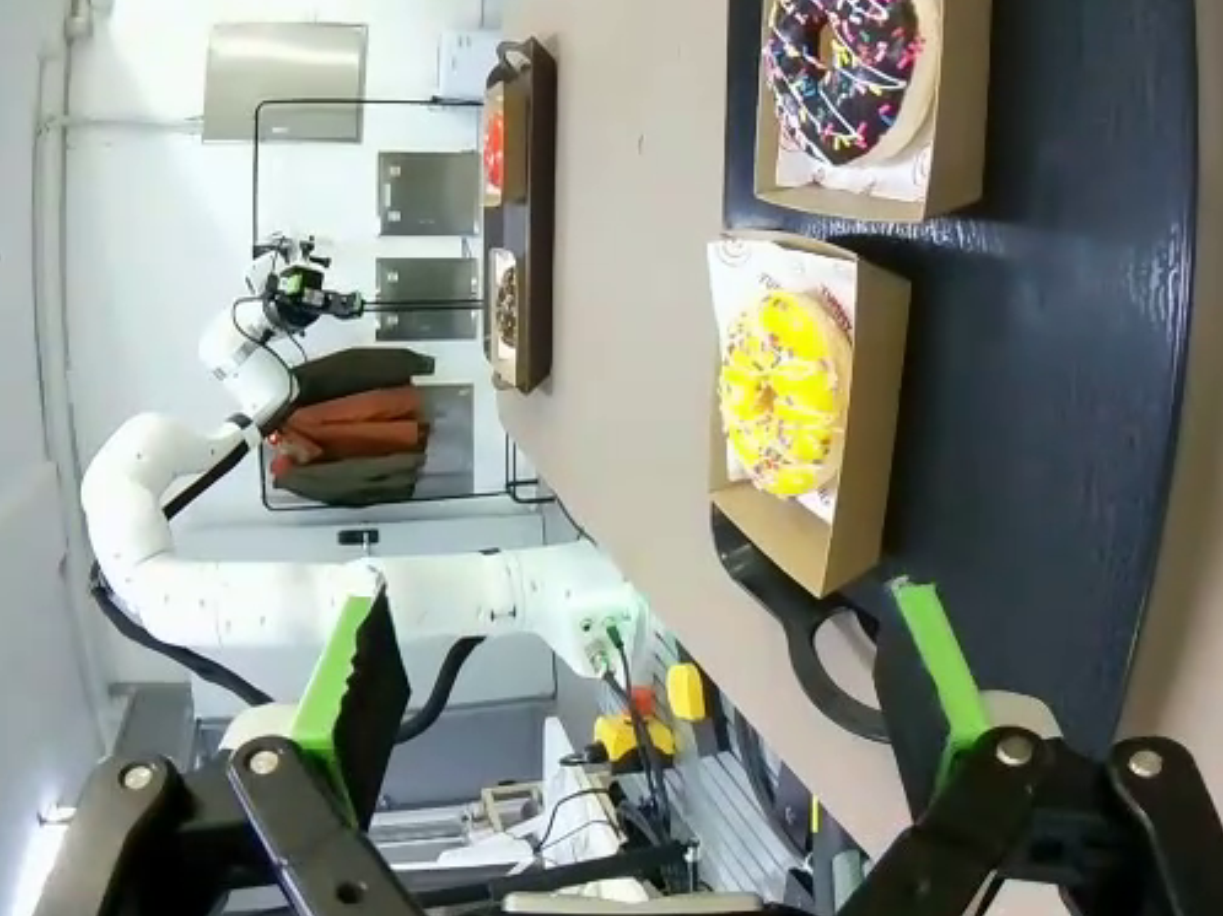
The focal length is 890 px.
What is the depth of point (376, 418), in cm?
410.2
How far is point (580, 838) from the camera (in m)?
1.104
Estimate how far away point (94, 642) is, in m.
3.803
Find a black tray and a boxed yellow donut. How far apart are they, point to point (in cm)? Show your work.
Black tray: pixel (1049, 291), depth ≈ 27.6 cm
Boxed yellow donut: pixel (809, 318), depth ≈ 37.5 cm
Gap in the image plane ≈ 6.4 cm
Depth gap = 37.5 - 27.6 = 9.9 cm
Distance = sqrt(gap in the image plane^2 + depth gap^2) = sqrt(6.4^2 + 9.9^2) = 11.8 cm
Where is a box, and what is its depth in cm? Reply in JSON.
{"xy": [936, 175], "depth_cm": 28.8}
